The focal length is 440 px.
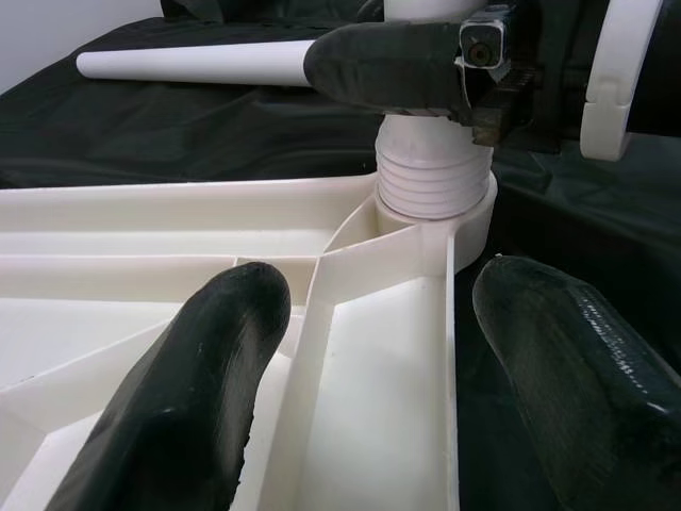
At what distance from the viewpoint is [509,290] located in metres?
0.086

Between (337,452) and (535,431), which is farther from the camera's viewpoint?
(337,452)

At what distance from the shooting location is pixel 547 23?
10.5 cm

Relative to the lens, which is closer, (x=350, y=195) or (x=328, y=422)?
(x=328, y=422)

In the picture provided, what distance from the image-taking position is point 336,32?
143 millimetres

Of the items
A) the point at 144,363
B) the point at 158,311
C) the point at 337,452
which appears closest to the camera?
the point at 144,363

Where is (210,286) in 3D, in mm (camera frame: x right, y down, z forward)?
(-26, 6, 83)

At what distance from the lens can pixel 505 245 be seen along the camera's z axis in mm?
218

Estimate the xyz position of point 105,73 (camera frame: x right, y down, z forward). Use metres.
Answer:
(-0.255, -0.192, 0.451)

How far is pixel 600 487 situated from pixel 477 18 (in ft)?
0.330

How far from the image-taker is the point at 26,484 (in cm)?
16.3

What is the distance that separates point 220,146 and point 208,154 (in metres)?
0.012

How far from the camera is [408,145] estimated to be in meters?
0.168

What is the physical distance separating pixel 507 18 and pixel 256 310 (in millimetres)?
89

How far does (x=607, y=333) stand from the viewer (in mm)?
64

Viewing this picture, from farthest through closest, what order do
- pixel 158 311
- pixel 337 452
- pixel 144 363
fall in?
1. pixel 158 311
2. pixel 337 452
3. pixel 144 363

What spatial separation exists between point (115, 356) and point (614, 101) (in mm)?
183

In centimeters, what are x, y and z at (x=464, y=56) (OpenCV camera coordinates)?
(3.0, -5.1, 11.0)

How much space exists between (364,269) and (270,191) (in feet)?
0.230

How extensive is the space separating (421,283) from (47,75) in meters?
0.546

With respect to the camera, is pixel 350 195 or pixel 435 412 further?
pixel 350 195

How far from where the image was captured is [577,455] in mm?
65

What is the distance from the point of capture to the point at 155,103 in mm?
392
